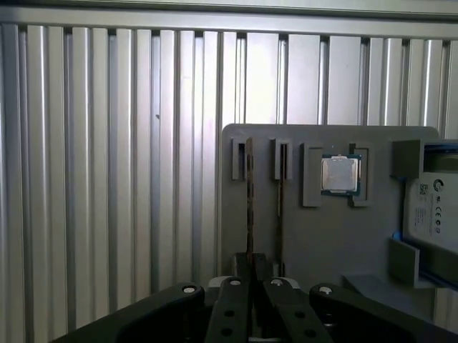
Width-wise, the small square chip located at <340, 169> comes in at 3.3 centimetres.
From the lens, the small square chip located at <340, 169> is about 25.5 centimetres away.
